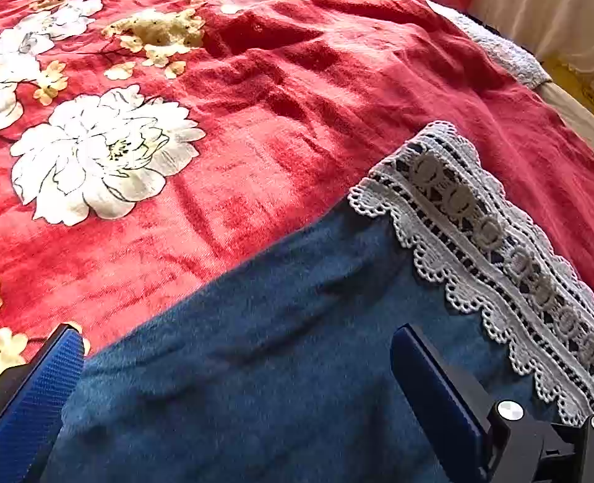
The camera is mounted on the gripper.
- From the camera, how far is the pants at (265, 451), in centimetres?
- roughly 10.6 cm
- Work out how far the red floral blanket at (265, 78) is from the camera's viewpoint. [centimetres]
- roughly 22.0 cm
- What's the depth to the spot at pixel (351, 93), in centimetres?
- roughly 20.5 cm
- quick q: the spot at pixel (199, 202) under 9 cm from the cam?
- no
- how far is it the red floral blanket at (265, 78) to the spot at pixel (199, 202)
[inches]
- roughly 3.8 in
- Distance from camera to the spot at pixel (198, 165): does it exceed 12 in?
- no
